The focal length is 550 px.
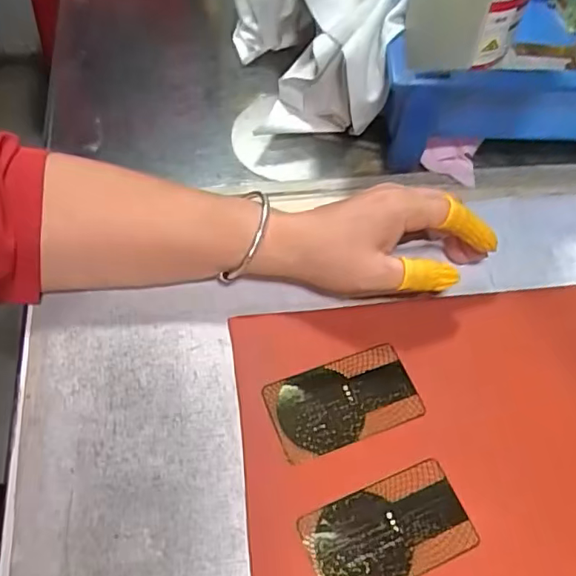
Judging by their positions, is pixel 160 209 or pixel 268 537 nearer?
pixel 268 537

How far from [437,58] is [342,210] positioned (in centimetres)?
13.4

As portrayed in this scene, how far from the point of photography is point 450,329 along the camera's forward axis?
1.132 feet

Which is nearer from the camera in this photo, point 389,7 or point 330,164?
point 389,7

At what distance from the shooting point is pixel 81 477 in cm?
29.1

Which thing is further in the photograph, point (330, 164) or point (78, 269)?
point (330, 164)

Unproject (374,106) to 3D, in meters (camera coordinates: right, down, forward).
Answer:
(0.060, -0.125, 0.381)

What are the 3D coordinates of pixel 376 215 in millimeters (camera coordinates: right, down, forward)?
(51, -41, 314)

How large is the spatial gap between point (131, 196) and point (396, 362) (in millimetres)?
186

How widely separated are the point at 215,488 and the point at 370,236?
16.6 centimetres

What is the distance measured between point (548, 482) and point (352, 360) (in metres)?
0.130

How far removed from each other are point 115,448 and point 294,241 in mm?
156

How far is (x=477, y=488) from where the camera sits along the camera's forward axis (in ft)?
0.972

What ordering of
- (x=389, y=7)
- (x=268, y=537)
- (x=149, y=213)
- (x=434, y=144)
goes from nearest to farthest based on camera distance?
(x=268, y=537), (x=149, y=213), (x=389, y=7), (x=434, y=144)

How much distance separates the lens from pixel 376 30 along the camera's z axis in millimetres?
355

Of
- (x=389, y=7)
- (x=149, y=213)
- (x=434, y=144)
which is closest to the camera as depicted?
(x=149, y=213)

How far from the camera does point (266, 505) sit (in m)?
0.286

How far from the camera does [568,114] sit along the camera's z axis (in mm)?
382

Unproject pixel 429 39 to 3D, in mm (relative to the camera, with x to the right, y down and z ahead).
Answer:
(91, -159, 356)

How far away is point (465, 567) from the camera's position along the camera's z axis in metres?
0.274

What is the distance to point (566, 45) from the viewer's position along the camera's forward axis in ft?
1.515

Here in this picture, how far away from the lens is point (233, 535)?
0.281 meters

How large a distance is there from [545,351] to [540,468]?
76mm
